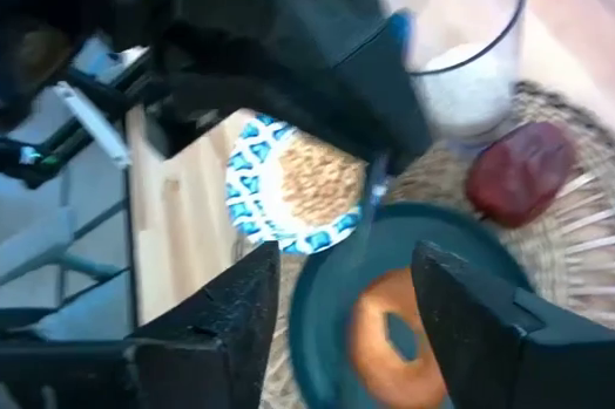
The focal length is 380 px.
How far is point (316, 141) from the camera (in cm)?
12.8
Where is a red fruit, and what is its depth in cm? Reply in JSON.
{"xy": [520, 176], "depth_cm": 25.0}
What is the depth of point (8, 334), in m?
0.787
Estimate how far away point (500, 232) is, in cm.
29.8
